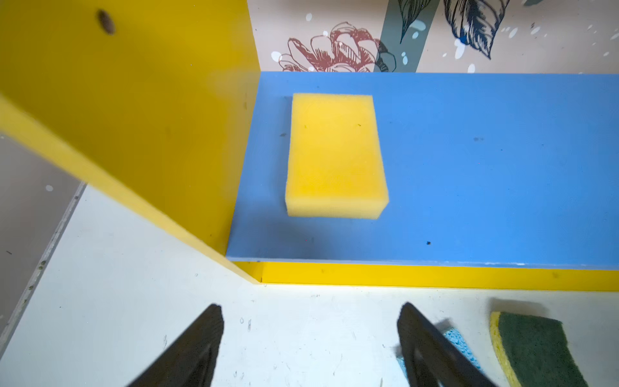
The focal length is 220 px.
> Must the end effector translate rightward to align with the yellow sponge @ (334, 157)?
yes
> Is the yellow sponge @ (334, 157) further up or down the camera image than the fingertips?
up
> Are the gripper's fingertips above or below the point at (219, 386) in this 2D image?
above
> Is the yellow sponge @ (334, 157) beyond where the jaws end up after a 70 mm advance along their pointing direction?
yes
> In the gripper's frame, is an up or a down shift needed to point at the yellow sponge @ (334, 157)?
up
